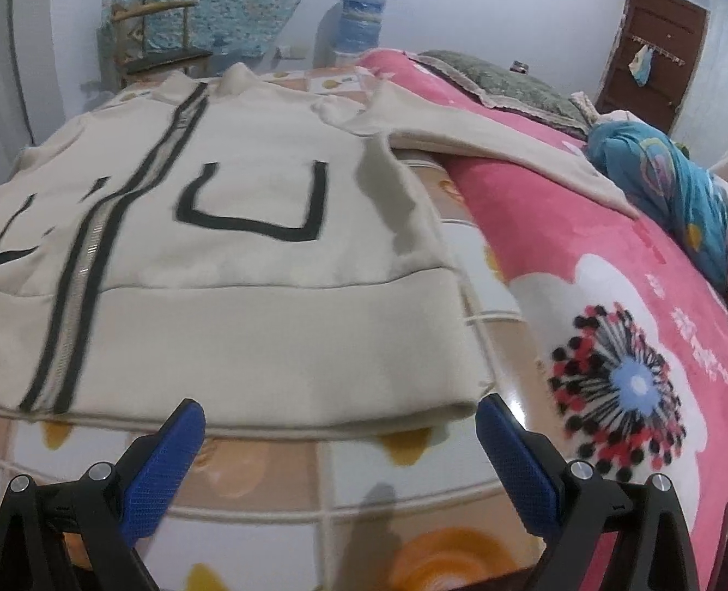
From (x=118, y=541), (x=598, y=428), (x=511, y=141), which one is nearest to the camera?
(x=118, y=541)

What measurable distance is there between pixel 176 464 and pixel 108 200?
0.244 metres

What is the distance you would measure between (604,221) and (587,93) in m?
2.824

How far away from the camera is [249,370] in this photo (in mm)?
164

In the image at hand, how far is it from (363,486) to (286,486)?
36 mm

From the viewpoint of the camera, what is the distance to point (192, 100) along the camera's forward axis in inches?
15.43

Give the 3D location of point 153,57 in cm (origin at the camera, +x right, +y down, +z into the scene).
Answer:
(-98.7, -118.9, 108.6)

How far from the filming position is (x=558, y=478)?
6.4 cm

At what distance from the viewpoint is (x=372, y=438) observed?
0.505 feet

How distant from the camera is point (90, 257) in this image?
17.8cm

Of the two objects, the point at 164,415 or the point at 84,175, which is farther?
the point at 84,175

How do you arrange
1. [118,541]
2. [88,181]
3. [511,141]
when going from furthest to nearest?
[511,141] → [88,181] → [118,541]

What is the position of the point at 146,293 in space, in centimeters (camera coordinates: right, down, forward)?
(-13.1, -0.3, 17.3)

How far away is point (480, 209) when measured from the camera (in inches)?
11.59

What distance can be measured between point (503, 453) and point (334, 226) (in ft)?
0.650

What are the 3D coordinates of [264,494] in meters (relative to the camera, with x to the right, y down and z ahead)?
(-0.045, 0.092, 0.131)

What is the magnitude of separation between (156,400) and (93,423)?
0.047 metres

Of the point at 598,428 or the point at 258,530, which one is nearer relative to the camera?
the point at 258,530

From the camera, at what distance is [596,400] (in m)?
0.170

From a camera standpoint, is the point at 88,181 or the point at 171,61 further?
the point at 171,61

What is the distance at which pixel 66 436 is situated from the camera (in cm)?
11.9

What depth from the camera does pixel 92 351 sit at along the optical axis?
0.147 metres
